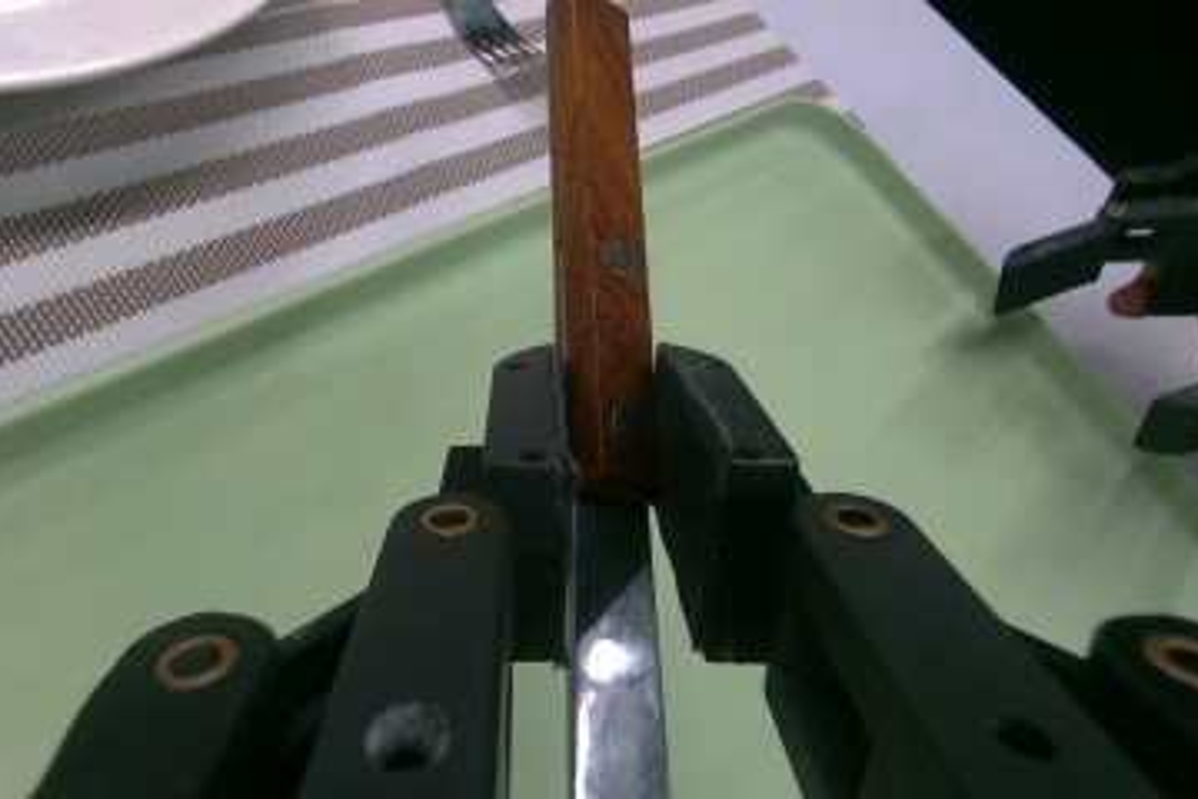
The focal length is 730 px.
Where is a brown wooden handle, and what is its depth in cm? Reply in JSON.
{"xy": [597, 218], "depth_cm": 10.6}
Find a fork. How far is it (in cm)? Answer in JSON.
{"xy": [514, 44], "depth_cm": 26.3}
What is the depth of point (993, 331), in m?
0.295
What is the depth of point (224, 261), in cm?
17.8
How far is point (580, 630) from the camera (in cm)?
8.2
